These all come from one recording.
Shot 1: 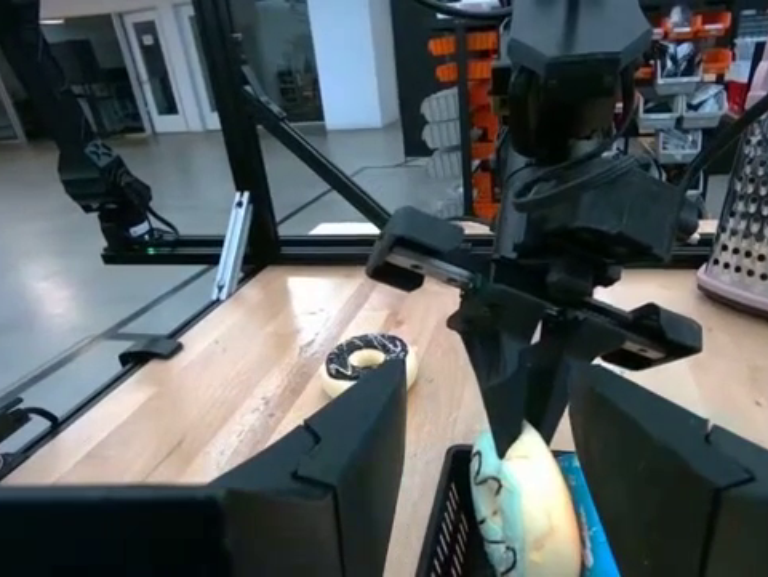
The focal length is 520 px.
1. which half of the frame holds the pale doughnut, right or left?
right
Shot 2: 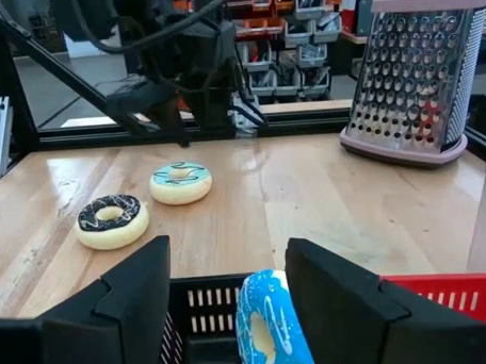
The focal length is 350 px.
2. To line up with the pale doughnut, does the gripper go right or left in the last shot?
left
